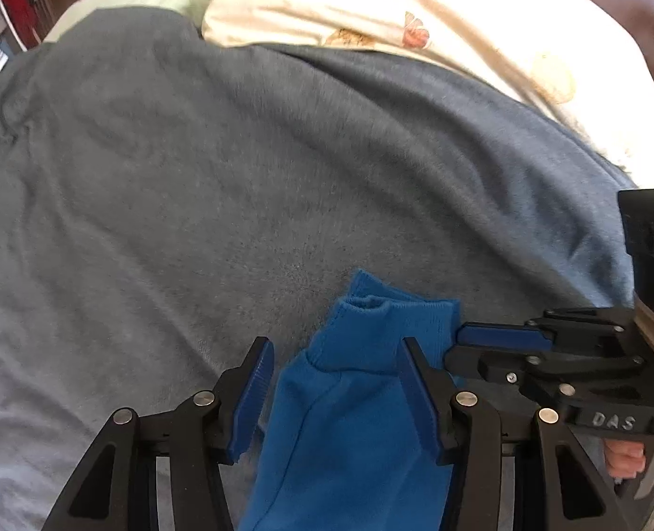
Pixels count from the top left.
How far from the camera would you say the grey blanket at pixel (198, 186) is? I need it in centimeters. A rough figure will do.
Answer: 17 centimeters, roughly.
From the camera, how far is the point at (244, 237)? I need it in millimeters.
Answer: That's 168 millimeters.
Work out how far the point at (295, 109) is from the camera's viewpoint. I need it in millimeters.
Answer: 166 millimeters from the camera.
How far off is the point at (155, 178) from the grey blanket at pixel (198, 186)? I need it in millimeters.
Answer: My estimate is 36 millimeters.
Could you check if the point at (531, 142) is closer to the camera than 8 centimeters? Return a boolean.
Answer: false
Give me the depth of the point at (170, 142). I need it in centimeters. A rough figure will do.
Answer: About 17 centimeters.
